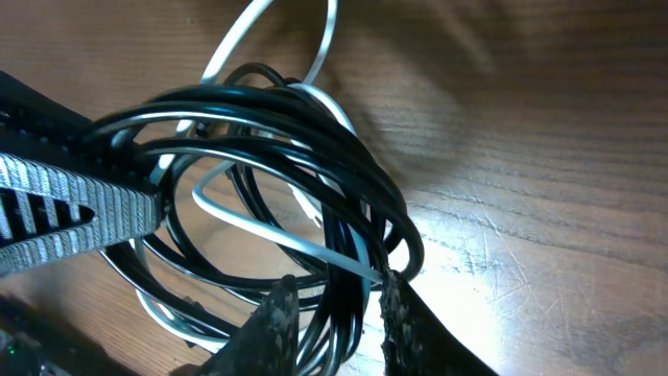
**Measure the point at column 276, row 180 to the point at column 230, row 312, straight line. In millimeters, please. Digits only.**
115

**How far would I have to move to get from the point at column 20, row 329 to the point at column 391, row 115 in a straight line, in millimeters? Digits only.**
489

**The point at column 391, row 115: less than 80 mm from camera? Reply YES or NO.**
NO

